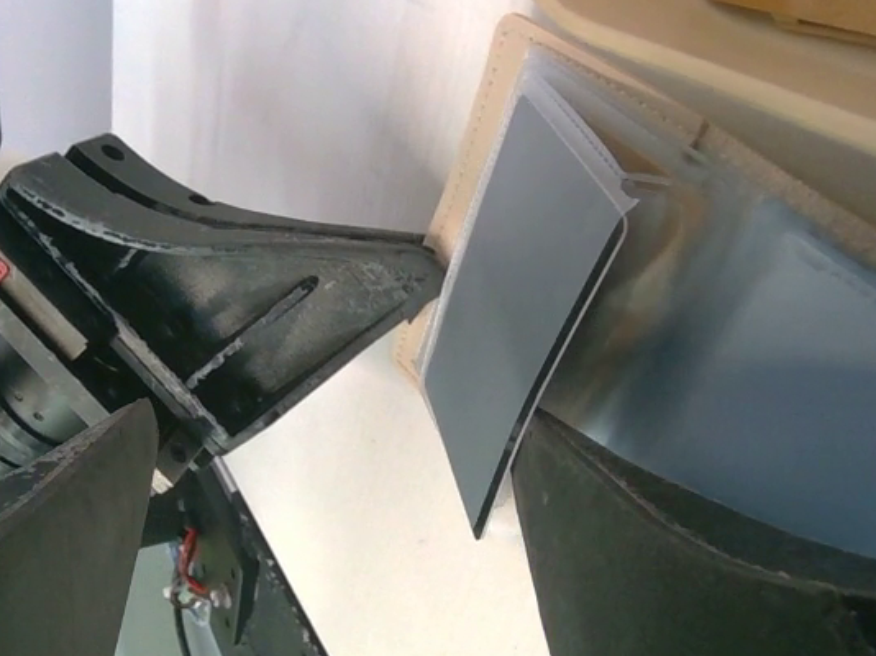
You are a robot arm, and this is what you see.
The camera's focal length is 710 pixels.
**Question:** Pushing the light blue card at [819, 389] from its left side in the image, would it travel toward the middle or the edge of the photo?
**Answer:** the edge

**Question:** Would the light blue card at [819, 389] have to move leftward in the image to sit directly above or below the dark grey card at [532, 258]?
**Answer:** yes

